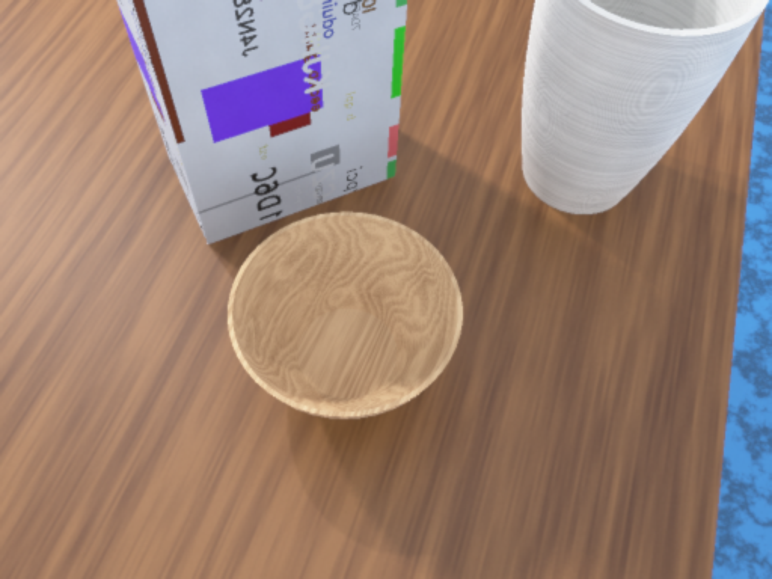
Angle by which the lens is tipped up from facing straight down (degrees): 31
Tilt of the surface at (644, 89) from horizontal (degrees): 87
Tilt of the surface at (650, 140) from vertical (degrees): 7
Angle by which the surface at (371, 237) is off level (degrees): 67
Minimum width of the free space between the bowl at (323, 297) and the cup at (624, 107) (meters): 0.073
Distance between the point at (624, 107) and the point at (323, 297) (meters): 0.142
